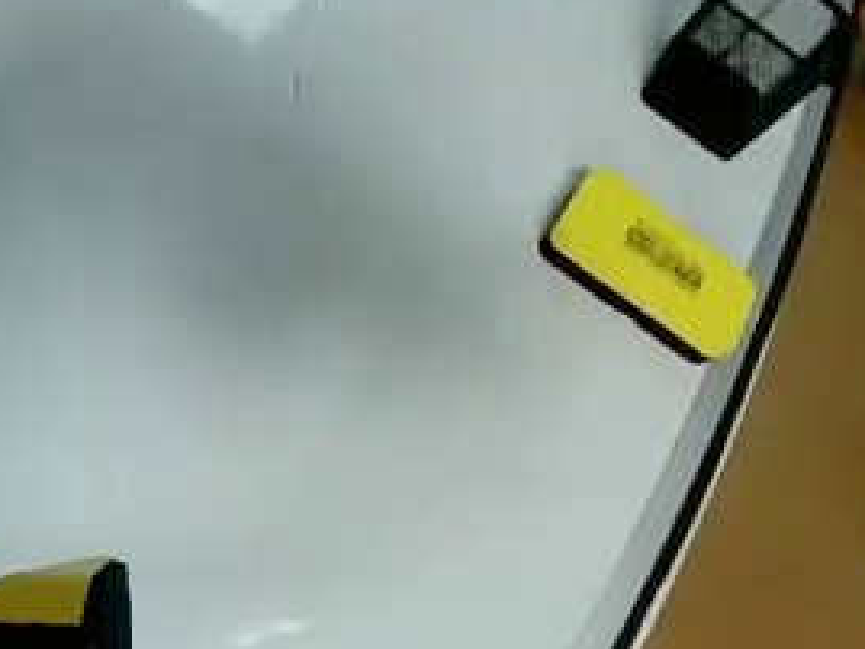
Distance of the eraser at (654, 265) from the lens? (Unit: inches) -> around 12.9 inches
What is the longest measurement of the eraser at (654, 265)? (Unit: inches) -> around 4.4 inches
